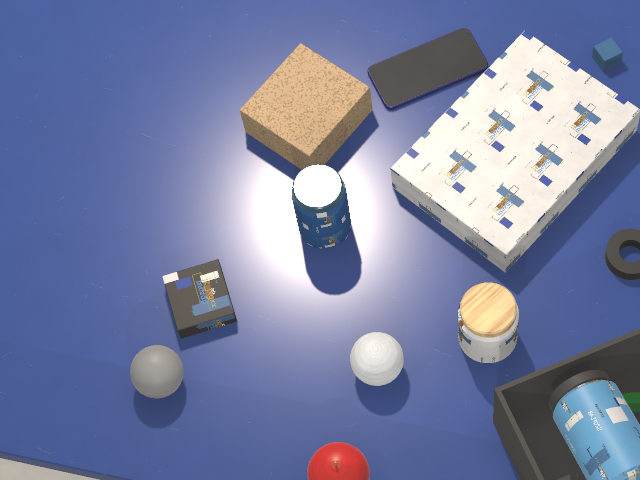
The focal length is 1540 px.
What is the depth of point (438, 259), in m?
2.007
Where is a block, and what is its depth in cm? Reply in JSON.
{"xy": [607, 54], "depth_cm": 208.5}
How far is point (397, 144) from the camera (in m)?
2.086
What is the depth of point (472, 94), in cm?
204.5
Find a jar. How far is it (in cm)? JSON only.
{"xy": [598, 426], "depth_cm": 175.8}
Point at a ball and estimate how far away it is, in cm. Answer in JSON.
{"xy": [376, 358], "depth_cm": 188.6}
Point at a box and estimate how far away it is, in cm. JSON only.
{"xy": [306, 108], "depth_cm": 205.2}
